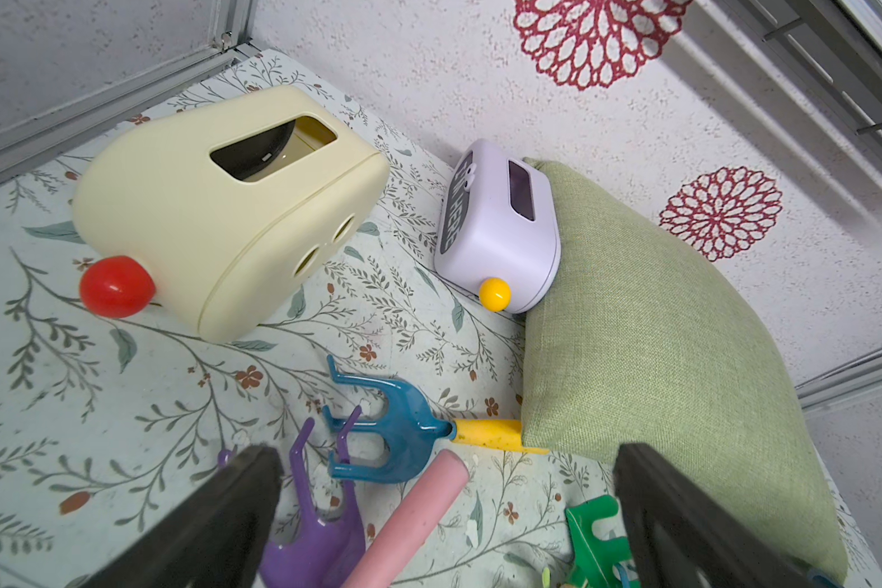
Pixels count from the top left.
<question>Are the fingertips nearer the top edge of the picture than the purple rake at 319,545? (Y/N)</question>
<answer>Y.</answer>
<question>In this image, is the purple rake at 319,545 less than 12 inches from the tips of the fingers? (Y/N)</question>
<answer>Y.</answer>
